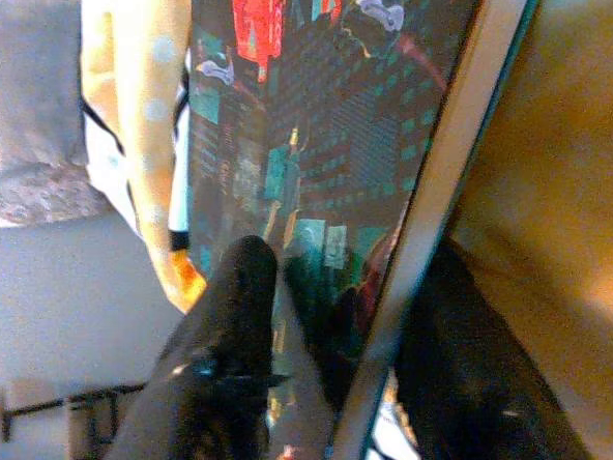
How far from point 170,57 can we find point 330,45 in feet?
0.370

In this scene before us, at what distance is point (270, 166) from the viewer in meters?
0.126

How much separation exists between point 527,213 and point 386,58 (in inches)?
1.37

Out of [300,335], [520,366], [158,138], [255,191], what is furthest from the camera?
[158,138]

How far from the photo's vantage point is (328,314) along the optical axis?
86mm

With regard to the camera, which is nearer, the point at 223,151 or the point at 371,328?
the point at 371,328

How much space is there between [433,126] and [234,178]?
10.5cm

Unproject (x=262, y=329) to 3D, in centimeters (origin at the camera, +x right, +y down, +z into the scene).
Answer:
(-0.7, 1.6, 6.8)

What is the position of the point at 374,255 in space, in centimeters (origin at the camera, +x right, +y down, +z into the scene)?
(1.2, 0.4, 7.2)

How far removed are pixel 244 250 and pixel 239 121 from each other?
0.070 metres

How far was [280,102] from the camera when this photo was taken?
4.59 inches

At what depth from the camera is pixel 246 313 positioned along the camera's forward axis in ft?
0.223

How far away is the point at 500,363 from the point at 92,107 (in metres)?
0.299

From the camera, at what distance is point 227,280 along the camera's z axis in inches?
2.98

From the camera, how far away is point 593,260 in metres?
0.070

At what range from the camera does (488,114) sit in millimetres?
61

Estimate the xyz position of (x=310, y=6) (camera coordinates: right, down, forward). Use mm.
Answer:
(1, -52, 96)

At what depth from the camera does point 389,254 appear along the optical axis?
0.225 ft

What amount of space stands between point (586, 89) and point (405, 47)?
28 mm

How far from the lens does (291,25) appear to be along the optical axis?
106 millimetres

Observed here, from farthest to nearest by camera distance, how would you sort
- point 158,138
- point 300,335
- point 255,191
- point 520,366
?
point 158,138 > point 255,191 > point 300,335 > point 520,366
